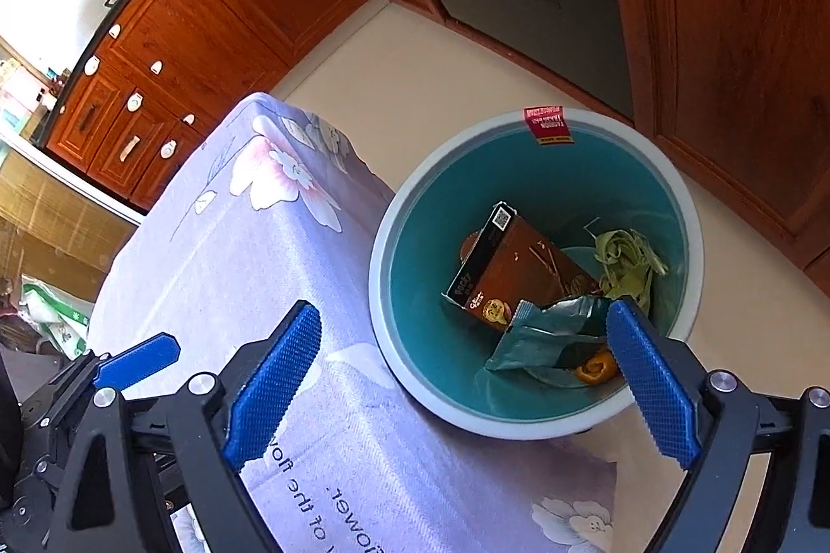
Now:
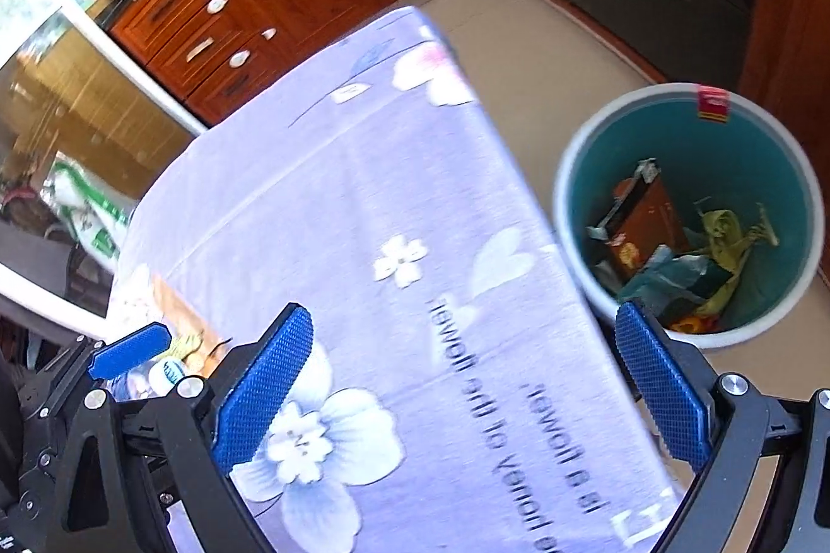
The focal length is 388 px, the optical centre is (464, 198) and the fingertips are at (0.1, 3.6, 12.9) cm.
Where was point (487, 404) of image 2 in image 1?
[306, 501]
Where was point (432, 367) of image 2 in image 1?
[267, 467]
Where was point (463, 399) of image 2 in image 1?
[291, 495]
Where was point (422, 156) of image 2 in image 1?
[245, 267]
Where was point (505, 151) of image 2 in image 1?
[315, 247]
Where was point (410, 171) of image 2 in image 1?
[239, 283]
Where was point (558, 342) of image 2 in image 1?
[345, 451]
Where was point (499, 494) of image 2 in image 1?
out of view
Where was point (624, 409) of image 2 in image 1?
[413, 518]
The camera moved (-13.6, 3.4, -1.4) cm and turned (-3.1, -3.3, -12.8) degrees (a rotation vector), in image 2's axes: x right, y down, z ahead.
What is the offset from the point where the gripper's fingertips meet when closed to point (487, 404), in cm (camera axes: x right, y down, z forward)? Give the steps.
In image 1: (306, 501)
Lens distortion: too large to triangulate
Depth ≈ 19.7 cm
Right of the camera ≈ 1.3 cm
Down from the camera ≈ 11.6 cm
From the fingertips = (right, down, depth) − fingertips = (1.3, 11.6, 19.7) − (0.1, 3.6, 12.9) = (1.2, 8.0, 6.8) cm
Between the fingers? no
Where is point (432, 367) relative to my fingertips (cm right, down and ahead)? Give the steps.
In image 1: (267, 467)
Lens distortion: too large to triangulate
Depth ≈ 21.8 cm
Right of the camera ≈ -1.9 cm
Down from the camera ≈ 10.2 cm
From the fingertips = (right, down, depth) − fingertips = (-1.9, 10.2, 21.8) − (0.1, 3.6, 12.9) = (-2.0, 6.6, 8.9) cm
Between the fingers? no
